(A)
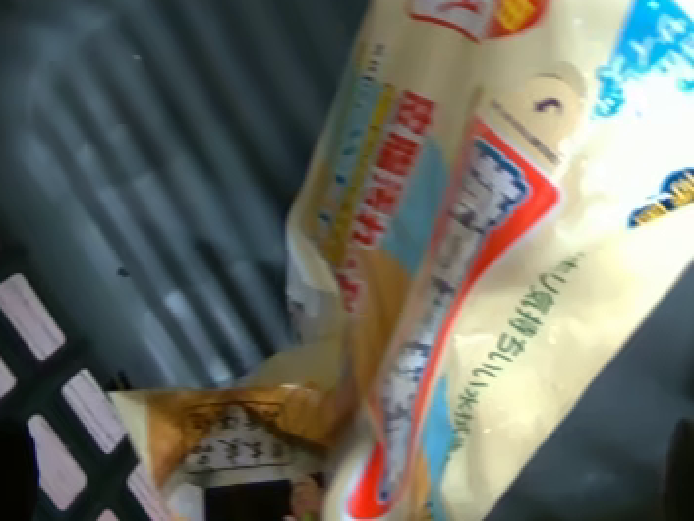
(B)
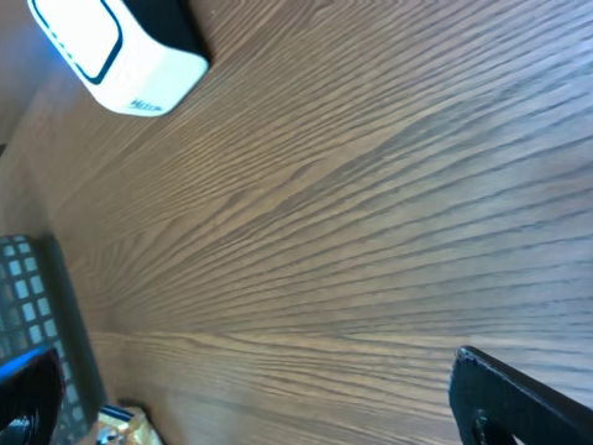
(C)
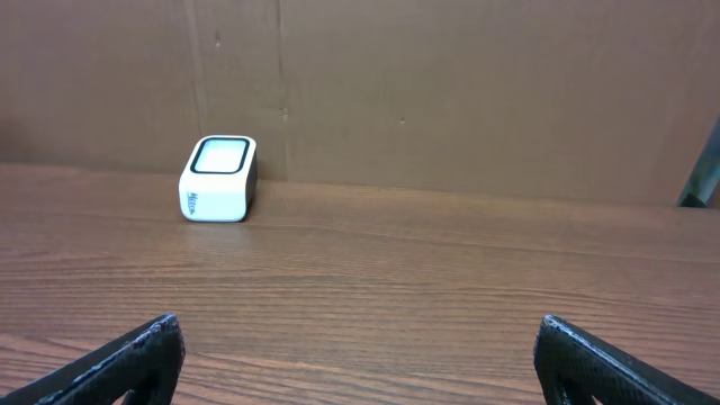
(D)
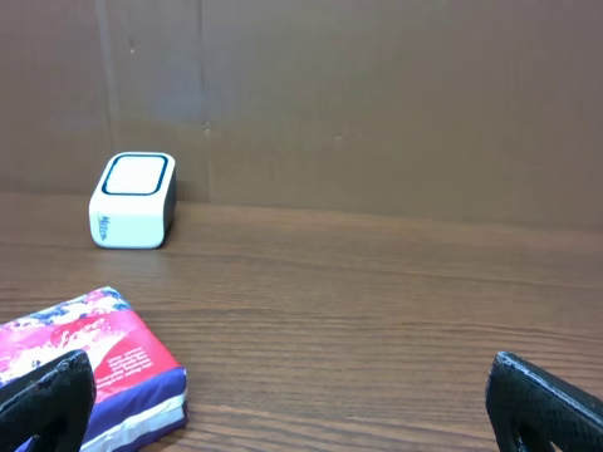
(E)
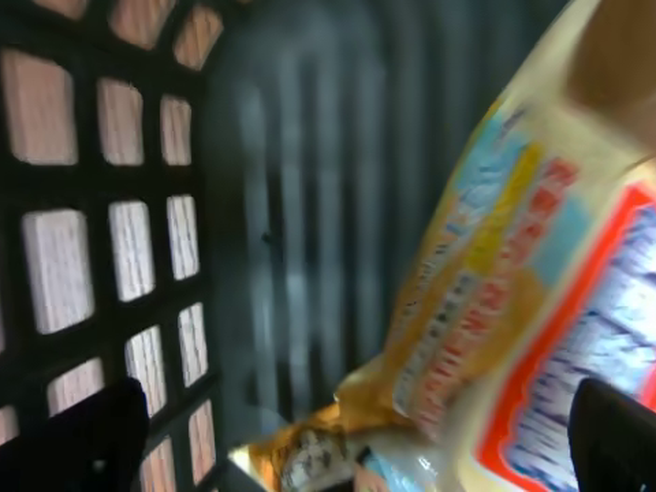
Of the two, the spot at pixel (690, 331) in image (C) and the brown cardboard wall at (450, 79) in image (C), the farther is the brown cardboard wall at (450, 79) in image (C).
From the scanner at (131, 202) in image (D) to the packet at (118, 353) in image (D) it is 259 mm.
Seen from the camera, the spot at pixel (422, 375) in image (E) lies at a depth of 118 mm.
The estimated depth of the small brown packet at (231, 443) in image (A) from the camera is 141 mm.
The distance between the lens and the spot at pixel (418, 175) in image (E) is 151 mm.
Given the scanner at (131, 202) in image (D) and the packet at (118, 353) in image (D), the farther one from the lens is the scanner.
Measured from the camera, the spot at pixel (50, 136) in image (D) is 618 mm away.
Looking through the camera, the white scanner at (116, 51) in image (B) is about 272 mm away.
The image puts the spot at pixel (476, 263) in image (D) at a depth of 520 mm.
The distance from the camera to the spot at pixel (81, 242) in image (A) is 204 mm.
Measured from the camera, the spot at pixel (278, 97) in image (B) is 272 mm away.
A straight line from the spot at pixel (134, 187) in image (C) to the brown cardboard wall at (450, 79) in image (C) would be 541 mm long.
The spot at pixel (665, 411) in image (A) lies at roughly 201 mm from the camera.
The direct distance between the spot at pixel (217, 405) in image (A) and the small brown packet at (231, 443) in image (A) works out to 9 mm.
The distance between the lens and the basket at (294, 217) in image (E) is 160 mm.
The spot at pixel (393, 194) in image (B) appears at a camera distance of 237 mm.
